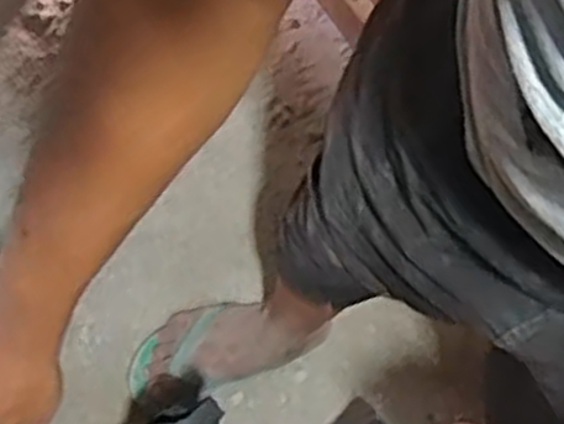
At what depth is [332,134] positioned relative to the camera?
71.6cm

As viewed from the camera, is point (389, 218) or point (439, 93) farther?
point (389, 218)

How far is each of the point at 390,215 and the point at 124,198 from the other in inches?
9.88

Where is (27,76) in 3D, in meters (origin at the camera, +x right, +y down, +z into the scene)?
(-0.392, -0.210, 1.388)

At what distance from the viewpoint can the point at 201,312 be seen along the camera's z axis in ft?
4.064

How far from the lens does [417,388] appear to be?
1.235m

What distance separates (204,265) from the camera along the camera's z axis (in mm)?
1252

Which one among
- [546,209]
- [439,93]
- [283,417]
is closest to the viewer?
[546,209]

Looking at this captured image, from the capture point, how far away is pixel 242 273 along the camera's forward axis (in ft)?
4.149

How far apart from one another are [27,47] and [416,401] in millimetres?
778

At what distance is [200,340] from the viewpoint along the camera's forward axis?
3.922 feet

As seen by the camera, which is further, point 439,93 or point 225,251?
point 225,251

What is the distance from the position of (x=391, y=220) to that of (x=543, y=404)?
200mm

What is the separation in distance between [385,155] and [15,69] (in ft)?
2.947

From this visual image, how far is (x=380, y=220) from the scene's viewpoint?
2.179ft

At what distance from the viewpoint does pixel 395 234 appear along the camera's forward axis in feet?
2.154

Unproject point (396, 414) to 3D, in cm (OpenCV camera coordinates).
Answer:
(14.8, 26.4, 121.7)

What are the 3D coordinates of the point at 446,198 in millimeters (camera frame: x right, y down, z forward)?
(97, -8, 559)

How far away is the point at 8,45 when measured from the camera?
1.390 meters

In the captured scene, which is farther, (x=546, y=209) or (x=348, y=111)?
(x=348, y=111)

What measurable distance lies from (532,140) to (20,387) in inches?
12.31

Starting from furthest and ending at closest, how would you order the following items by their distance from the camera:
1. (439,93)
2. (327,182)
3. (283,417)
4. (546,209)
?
1. (283,417)
2. (327,182)
3. (439,93)
4. (546,209)
